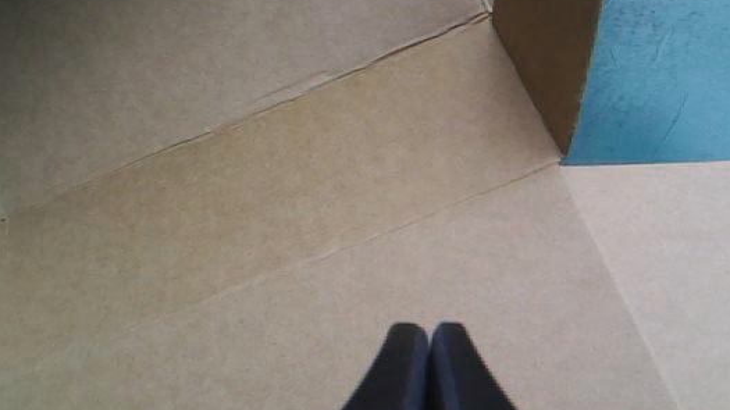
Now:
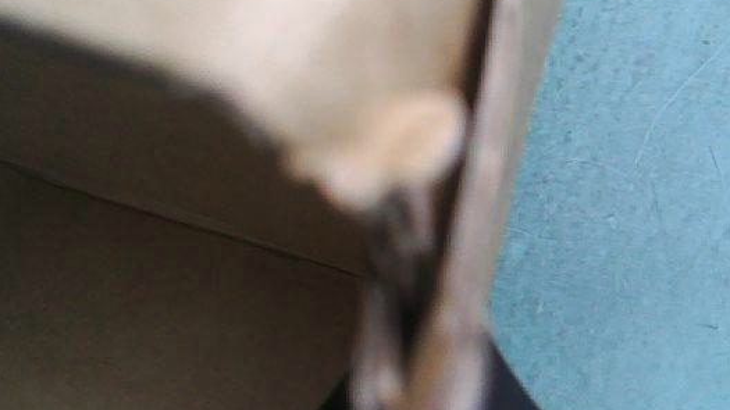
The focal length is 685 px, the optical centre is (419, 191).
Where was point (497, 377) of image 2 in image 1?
on the gripper
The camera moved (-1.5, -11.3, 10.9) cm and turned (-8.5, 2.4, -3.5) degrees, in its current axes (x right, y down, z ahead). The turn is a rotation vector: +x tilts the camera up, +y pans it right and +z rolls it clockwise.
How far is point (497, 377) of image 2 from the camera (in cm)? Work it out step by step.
In image 1: it moves with the camera, so can't triangulate
Estimated depth ≈ 9.8 cm
